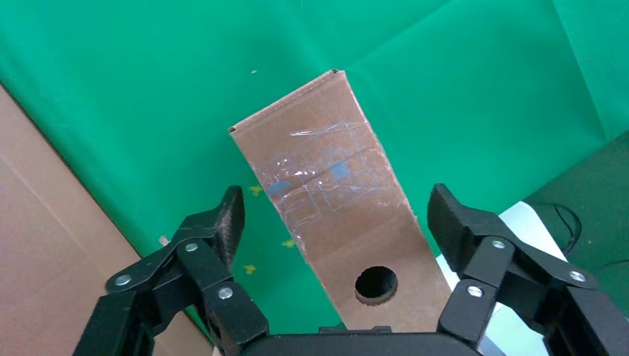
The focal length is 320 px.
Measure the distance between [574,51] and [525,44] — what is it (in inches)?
2.71

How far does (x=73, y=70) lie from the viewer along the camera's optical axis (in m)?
0.308

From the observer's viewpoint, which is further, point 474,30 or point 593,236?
point 593,236

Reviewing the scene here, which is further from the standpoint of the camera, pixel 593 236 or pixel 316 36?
pixel 593 236

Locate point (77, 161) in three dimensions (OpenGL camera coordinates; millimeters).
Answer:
(-234, 20, -315)

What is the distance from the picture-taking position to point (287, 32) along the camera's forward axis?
1.094 feet

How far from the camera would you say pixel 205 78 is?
329mm

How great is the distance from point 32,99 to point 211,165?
173mm

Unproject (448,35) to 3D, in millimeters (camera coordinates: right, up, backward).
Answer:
(150, 165, -361)

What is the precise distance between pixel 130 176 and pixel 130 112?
6.6 cm

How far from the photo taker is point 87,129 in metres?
0.319

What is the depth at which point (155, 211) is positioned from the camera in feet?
1.138

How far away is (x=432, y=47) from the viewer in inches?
14.18

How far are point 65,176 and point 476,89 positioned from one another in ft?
1.458

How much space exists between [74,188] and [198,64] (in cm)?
16.7

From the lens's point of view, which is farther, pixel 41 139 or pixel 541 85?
pixel 541 85

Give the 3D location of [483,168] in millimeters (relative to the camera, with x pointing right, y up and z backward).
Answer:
(209, 17, -400)

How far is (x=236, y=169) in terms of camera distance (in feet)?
1.158

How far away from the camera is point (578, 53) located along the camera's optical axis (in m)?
0.392

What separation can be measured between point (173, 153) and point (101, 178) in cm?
7.3

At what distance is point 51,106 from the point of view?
1.010 ft
